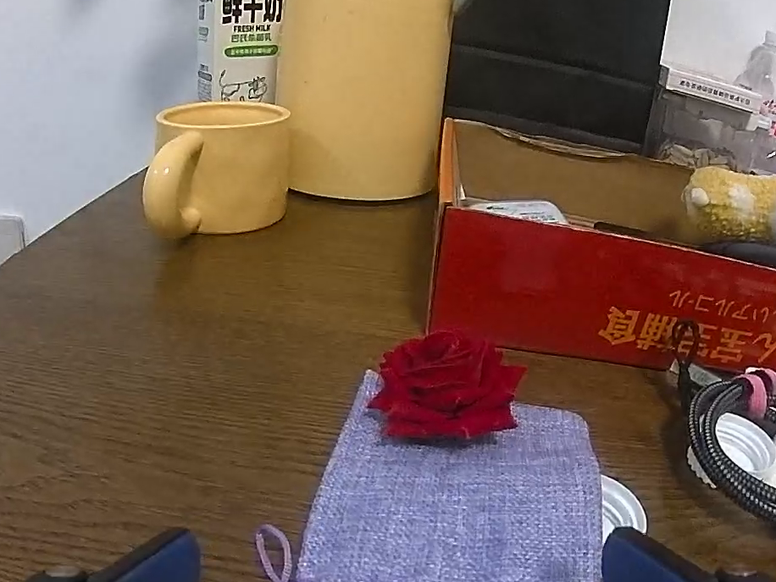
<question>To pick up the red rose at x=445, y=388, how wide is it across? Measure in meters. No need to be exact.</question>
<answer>From the image, the width of the red rose at x=445, y=388 is estimated at 0.05 m.</answer>
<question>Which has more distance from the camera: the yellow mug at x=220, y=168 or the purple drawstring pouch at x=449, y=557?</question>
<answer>Of the pair the purple drawstring pouch at x=449, y=557 and the yellow mug at x=220, y=168, the one farther out is the yellow mug.</answer>
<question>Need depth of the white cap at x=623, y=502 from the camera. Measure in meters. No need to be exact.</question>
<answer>From the viewpoint of this photo, the white cap at x=623, y=502 is 0.21 m away.</answer>
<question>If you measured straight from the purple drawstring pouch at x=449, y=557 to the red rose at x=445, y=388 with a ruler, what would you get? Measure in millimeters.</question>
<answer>The 3D distance between the purple drawstring pouch at x=449, y=557 and the red rose at x=445, y=388 comes to 67 mm.</answer>
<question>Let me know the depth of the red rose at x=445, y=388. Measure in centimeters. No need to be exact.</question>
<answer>In this image, the depth of the red rose at x=445, y=388 is roughly 23 cm.</answer>
